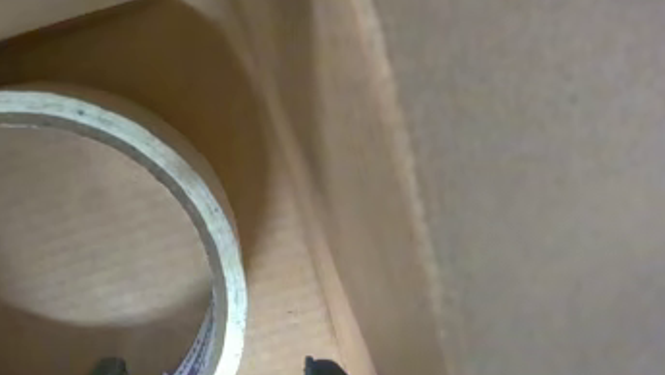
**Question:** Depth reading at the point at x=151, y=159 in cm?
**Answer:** 11.6

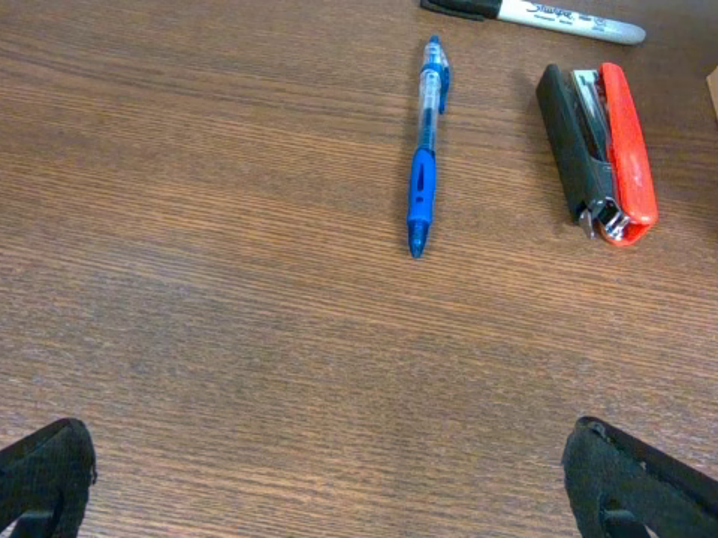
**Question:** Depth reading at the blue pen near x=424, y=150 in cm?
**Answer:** 23.4

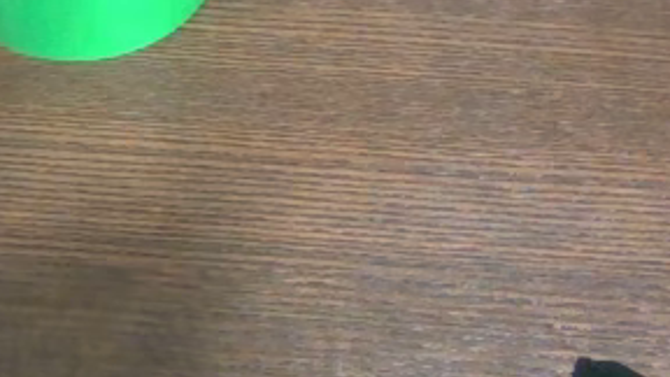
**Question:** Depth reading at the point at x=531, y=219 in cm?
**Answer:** 21.9

